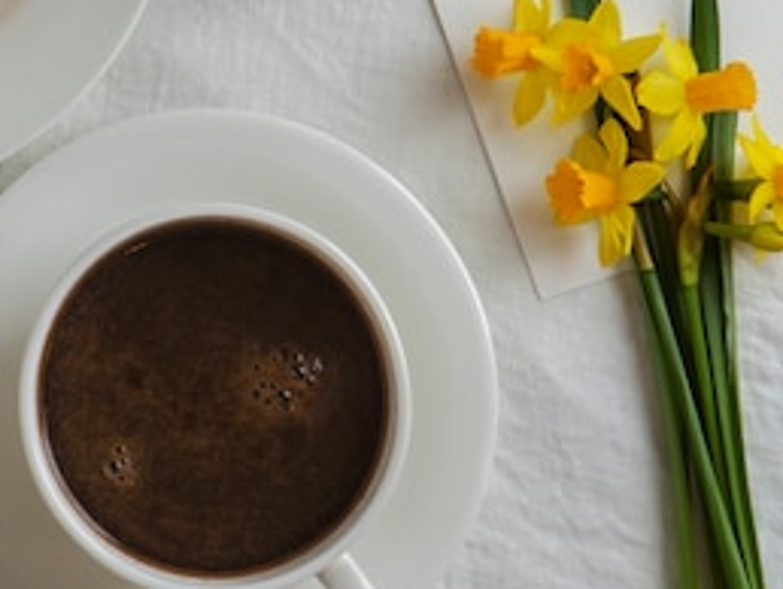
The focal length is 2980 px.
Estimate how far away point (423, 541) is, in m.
0.740
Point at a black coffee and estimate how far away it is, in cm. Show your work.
Position in the image: (213, 399)
Edges: (138, 238), (289, 557)
Apparent span = √((289 − 138)² + (557 − 238)²) = 353 px
Physical span ≈ 8.4 cm
Depth = focal length × physical span / apparent span = 2980 × 8.4 / 353 = 70.9 cm
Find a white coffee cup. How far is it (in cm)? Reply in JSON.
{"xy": [305, 557], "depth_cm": 69.5}
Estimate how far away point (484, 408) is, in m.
0.741
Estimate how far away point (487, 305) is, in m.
0.767
